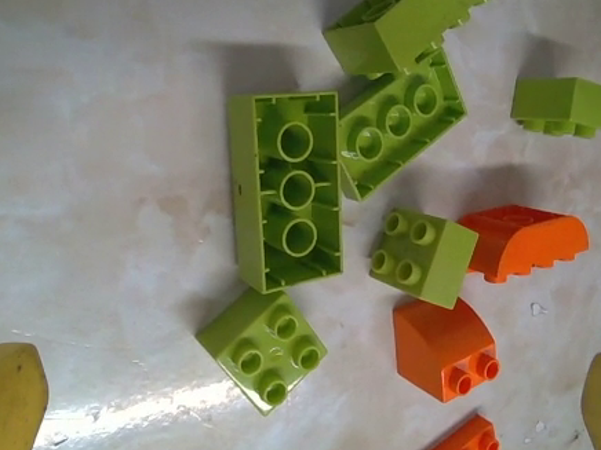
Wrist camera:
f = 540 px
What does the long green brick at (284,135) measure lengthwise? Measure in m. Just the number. 0.063
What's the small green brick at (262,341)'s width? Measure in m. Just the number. 0.031
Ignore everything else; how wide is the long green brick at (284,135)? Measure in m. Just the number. 0.036
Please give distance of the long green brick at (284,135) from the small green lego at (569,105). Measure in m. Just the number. 0.133
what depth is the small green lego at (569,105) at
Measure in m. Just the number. 0.234
